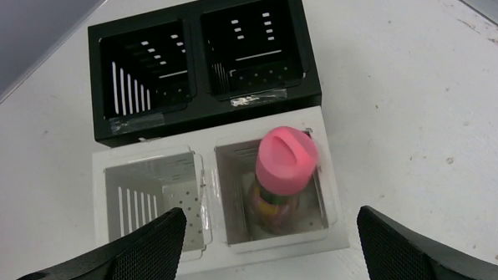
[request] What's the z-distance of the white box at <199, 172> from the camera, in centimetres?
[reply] 24.7
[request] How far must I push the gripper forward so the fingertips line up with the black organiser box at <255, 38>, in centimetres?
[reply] 21.7
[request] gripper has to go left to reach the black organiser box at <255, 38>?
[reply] Yes
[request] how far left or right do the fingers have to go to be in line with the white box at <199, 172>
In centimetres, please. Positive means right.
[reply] -5.5
